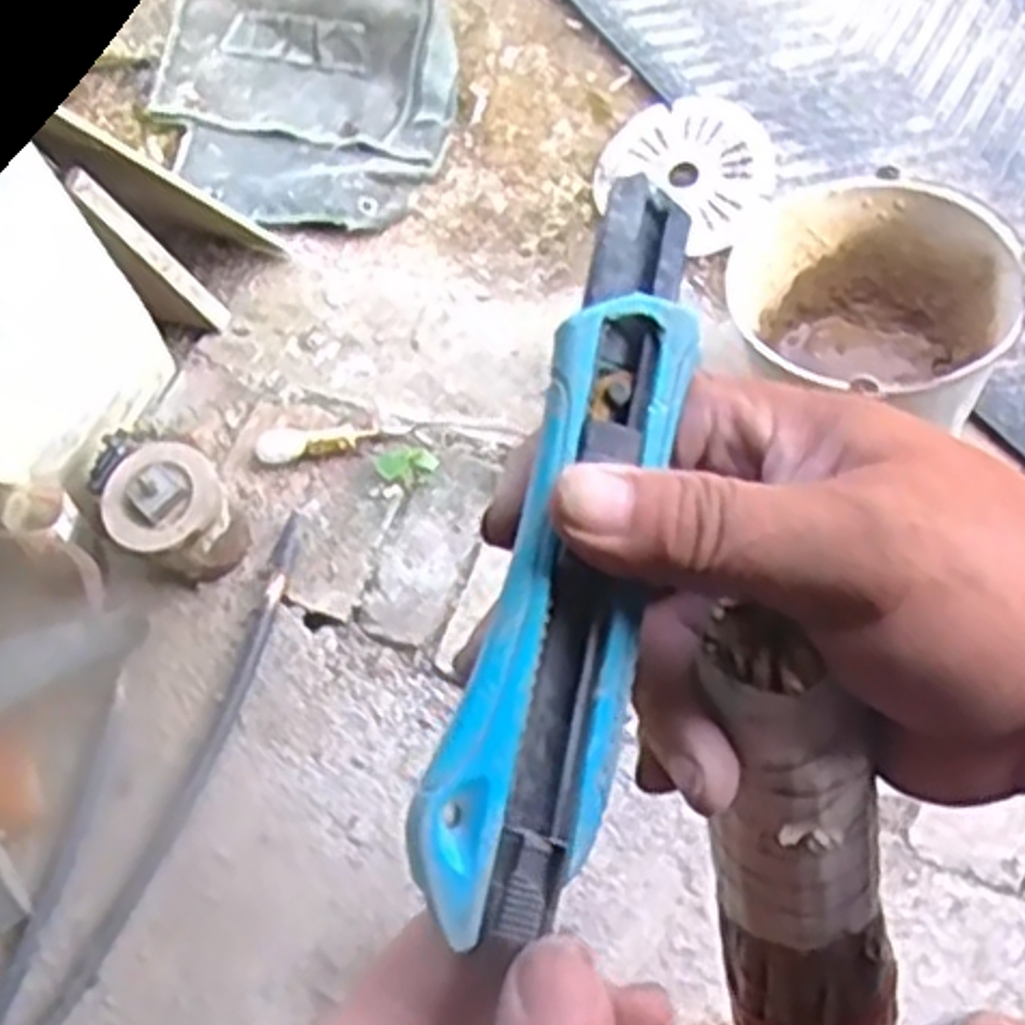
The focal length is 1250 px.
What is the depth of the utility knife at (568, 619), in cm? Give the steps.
Edges: (688, 220), (463, 955)
Physical size across the line of sight ≈ 16.1 cm
Apparent size = √((688 − 463)² + (955 − 220)²) = 769 px
Depth = focal length × physical size ÷ apparent size = 1250 × 16.1 ÷ 769 = 26.2 cm
